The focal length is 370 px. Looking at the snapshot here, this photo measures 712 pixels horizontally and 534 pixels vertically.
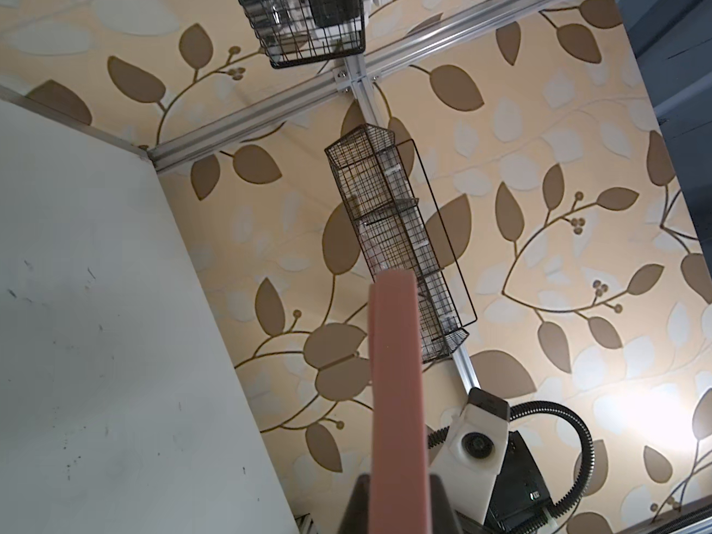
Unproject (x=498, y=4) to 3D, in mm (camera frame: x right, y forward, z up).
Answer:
(270, 677, 458)

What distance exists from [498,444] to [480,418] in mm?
21

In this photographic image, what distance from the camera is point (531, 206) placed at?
691 mm

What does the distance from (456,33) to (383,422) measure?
78.0 centimetres

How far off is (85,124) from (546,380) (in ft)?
2.913

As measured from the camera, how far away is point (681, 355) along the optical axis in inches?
25.43

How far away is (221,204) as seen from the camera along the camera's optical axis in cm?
77.6

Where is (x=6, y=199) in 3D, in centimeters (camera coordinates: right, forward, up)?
(-35.4, 42.5, 6.2)

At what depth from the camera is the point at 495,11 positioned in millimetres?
681

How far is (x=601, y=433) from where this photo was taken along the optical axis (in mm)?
666

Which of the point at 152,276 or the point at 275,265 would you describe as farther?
the point at 275,265

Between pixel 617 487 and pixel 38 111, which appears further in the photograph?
pixel 617 487

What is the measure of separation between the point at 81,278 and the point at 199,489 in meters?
0.289

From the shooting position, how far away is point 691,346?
0.643 metres

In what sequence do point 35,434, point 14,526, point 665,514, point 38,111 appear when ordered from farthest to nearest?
1. point 665,514
2. point 38,111
3. point 35,434
4. point 14,526

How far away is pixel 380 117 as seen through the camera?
2.317 feet

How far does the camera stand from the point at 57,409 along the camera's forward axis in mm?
379

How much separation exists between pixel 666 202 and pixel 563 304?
0.275 m

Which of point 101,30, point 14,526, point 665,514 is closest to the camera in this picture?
point 14,526

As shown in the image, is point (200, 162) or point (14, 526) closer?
point (14, 526)

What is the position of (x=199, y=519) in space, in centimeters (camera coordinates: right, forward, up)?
(-19.7, 48.0, -30.4)

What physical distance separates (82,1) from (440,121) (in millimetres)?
531

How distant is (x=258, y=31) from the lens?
31.0 cm
